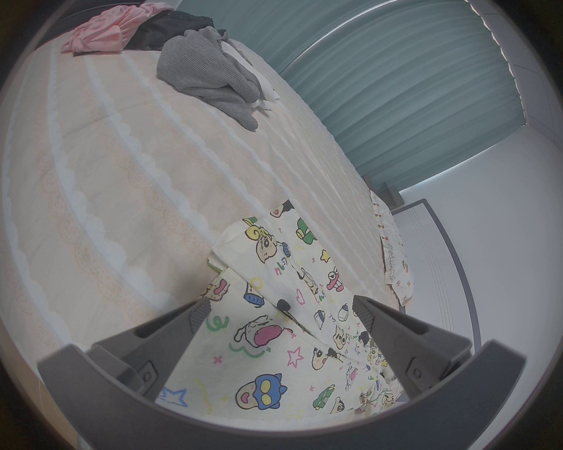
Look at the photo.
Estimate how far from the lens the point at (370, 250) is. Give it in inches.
21.2in.
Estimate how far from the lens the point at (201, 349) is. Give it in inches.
3.2in.
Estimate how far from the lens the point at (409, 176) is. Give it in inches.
49.8in.
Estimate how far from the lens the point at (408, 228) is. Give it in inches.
40.6in.
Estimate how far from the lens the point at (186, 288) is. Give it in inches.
4.4in.
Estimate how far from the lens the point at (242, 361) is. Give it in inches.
3.9in.
